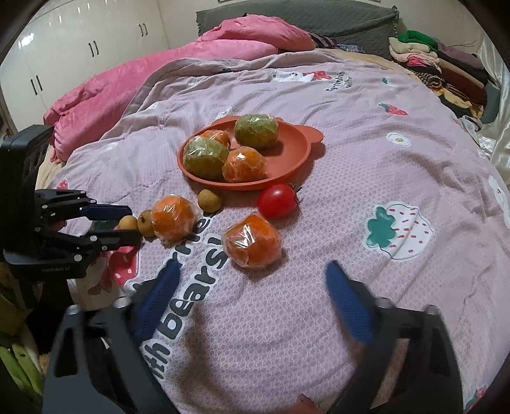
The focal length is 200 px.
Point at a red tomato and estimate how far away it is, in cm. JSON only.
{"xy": [277, 202], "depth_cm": 15.0}
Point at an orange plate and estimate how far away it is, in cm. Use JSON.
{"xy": [287, 155], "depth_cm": 20.4}
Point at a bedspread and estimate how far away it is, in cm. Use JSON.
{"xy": [402, 200], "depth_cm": 13.9}
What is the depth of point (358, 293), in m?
0.07
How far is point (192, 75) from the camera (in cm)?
42.1
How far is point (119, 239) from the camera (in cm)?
14.5
